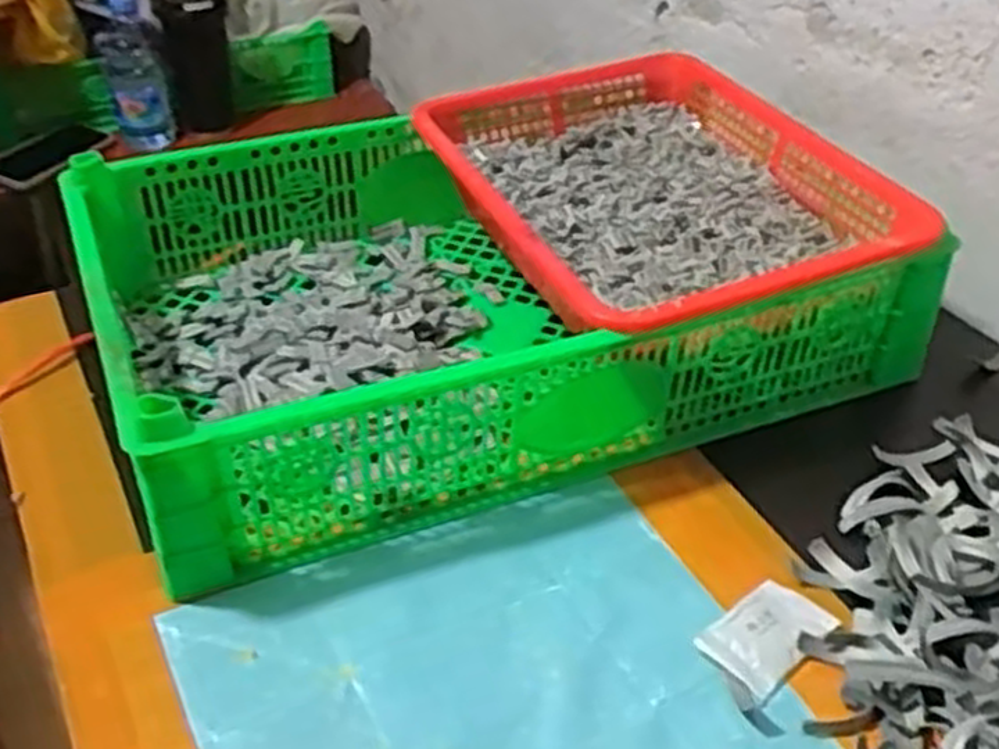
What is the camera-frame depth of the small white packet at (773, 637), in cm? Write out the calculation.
Opposite edges: (832, 615), (739, 708)
True size across the view ≈ 6.2 cm
Apparent size = √((832 - 739)² + (708 - 615)²) = 132 px
Focal length ≈ 1050 px
Distance from the camera = focal length × true size / apparent size = 1050 × 6.2 / 132 = 49.3 cm
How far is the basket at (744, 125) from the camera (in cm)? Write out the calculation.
Opposite edges: (414, 109), (944, 233)
True size across the view ≈ 35.5 cm
Apparent size = √((944 - 414)² + (233 - 109)²) = 544 px
Distance from the camera = focal length × true size / apparent size = 1050 × 35.5 / 544 = 68.5 cm
